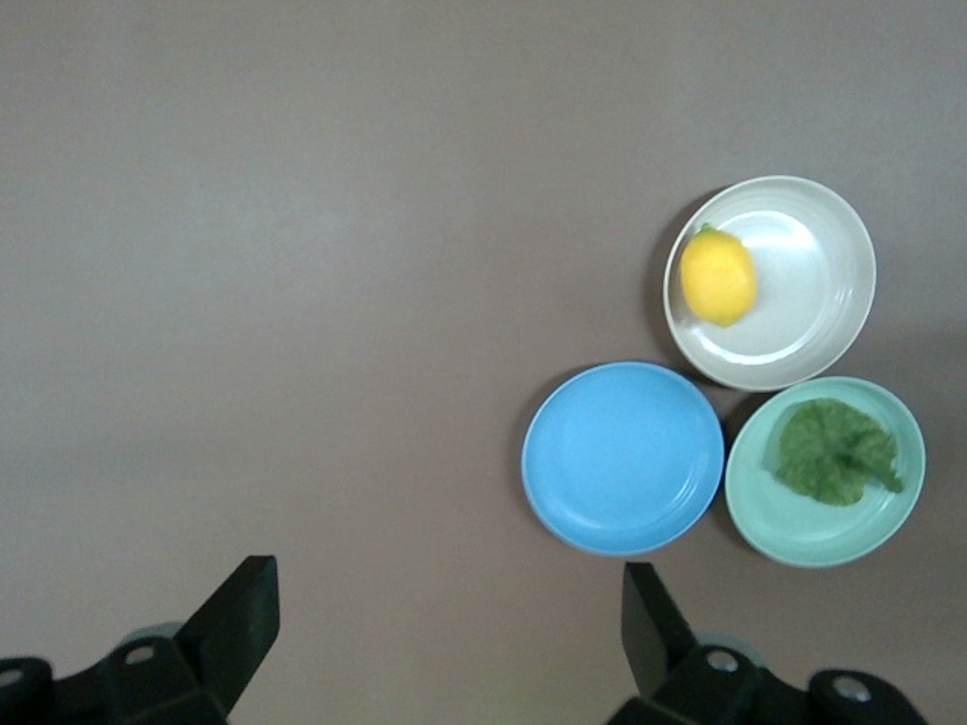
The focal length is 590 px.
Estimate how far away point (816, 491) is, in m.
0.588
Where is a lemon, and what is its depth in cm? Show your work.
Pixel: (716, 268)
Endpoints: (718, 230), (718, 323)
Size in pixels = 323 - 230 = 93 px
True size ≈ 8.2 cm
Distance = focal length · true size / size in pixels = 590 · 8.2 / 93 = 52.0 cm
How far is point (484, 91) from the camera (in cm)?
53.4
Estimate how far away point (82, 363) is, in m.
0.577
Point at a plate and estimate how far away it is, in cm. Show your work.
Pixel: (623, 459)
Endpoints: (522, 458), (722, 458)
Size in pixels = 722 - 522 = 200 px
True size ≈ 19.9 cm
Distance = focal length · true size / size in pixels = 590 · 19.9 / 200 = 58.7 cm
